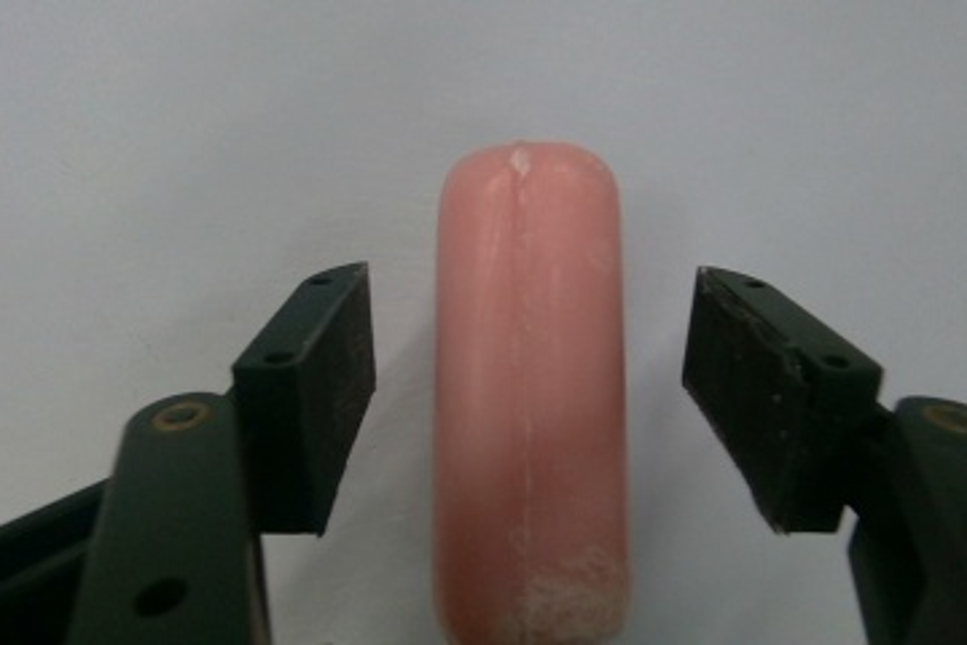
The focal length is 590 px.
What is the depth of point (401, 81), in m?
0.149
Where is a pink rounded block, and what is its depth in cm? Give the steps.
Position in the image: (530, 536)
Opposite edges: (436, 393), (621, 393)
Size in the image = 621 - 436 = 185 px
Actual size ≈ 2.9 cm
Distance from the camera = focal length × actual size / size in the image = 590 × 2.9 / 185 = 9.2 cm
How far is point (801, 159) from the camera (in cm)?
15.0
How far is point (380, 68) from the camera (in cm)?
14.9
